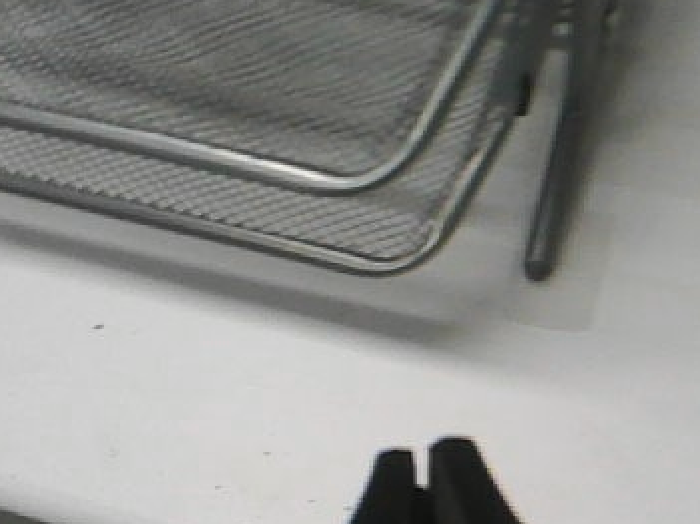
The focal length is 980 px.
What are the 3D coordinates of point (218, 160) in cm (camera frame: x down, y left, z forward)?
(-2.5, 3.2, 24.3)

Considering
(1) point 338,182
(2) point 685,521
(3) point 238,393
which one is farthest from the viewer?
(3) point 238,393

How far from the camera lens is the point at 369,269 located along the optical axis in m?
0.286

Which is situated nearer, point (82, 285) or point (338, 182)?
point (338, 182)

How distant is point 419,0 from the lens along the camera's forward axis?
1.174 ft

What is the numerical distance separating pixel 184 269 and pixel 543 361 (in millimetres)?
129

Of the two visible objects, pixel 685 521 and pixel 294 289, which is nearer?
pixel 685 521

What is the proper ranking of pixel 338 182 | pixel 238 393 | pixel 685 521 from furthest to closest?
1. pixel 238 393
2. pixel 685 521
3. pixel 338 182

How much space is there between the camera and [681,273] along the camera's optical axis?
0.314 m

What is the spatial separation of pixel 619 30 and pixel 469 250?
0.332 ft

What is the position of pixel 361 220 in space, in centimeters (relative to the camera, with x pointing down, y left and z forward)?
(-1.3, -0.4, 30.0)

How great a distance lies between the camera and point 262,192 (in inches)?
12.47

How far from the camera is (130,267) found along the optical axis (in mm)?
353

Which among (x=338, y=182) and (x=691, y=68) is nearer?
(x=338, y=182)

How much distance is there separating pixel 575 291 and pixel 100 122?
15.8 cm

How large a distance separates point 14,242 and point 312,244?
13.3 cm

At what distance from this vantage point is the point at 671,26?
1.146 feet

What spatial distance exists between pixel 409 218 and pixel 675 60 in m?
0.127

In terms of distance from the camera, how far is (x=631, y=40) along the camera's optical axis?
35.0 cm

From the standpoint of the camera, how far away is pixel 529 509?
0.975ft

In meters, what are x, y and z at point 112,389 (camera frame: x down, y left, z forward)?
(0.043, 0.079, 0.337)

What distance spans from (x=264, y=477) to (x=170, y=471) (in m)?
0.031

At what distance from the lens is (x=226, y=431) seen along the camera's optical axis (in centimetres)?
32.5
